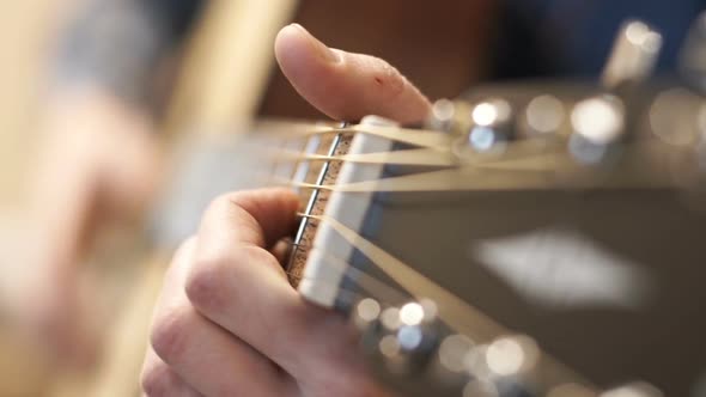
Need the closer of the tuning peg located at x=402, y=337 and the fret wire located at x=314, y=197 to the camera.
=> Should be the tuning peg.
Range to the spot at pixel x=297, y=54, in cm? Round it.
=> Looks like 35 cm.
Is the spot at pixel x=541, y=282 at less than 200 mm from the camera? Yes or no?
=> no
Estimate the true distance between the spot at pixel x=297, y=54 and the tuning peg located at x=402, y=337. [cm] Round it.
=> Looks like 9 cm.
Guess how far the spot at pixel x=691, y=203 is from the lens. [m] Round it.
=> Roughly 0.26 m from the viewpoint.
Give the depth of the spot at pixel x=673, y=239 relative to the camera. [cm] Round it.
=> The depth is 27 cm.
